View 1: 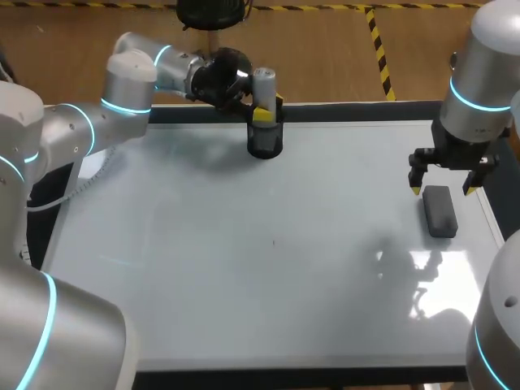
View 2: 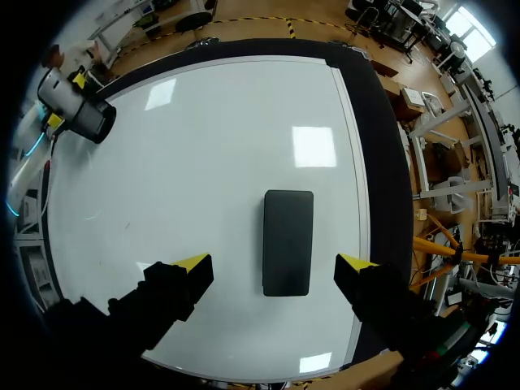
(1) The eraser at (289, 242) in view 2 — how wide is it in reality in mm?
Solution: Just about 46 millimeters.
